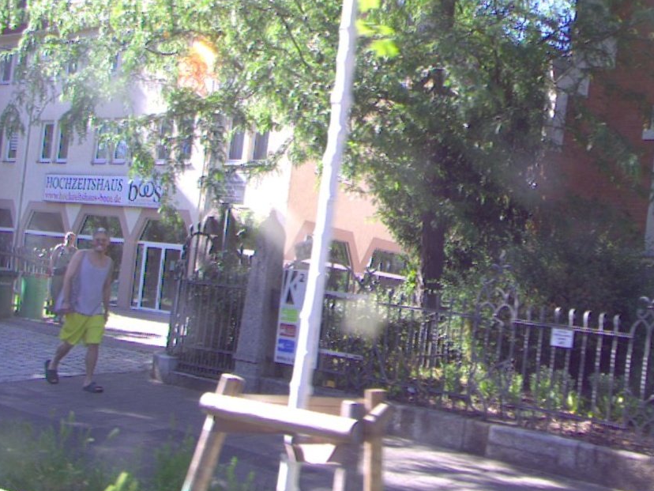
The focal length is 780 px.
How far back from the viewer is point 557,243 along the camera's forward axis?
40.1 feet

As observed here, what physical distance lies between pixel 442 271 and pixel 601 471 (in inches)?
275

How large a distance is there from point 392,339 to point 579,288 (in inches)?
105

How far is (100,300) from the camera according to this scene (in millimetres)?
9280

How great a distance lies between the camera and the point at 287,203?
950 inches

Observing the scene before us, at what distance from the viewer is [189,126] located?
9526 millimetres

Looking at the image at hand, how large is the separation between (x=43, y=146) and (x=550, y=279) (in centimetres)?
2723

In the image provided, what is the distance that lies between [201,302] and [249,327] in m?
1.20

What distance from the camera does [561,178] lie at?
12598 mm

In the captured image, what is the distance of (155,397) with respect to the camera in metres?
8.83

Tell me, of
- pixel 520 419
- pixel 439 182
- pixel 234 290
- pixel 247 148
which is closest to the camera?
pixel 520 419

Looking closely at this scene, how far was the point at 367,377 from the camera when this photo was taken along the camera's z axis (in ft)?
28.2

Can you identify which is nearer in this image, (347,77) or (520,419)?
(347,77)

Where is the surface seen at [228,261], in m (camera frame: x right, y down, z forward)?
(-1.32, 0.23, 11.19)

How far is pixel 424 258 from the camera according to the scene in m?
13.0

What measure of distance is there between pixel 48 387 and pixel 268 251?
9.34 ft

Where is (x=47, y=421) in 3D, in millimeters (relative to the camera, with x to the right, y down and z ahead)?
(-2470, 1537, 7409)

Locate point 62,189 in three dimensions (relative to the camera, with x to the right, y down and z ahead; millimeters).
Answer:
(-9627, -1902, 31426)

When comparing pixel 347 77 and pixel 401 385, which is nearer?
pixel 347 77

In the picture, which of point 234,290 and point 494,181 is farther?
point 494,181

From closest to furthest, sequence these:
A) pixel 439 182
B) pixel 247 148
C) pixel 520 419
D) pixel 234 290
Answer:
pixel 520 419
pixel 234 290
pixel 439 182
pixel 247 148

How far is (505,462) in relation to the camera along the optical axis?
6.71 meters

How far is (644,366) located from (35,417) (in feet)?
22.5
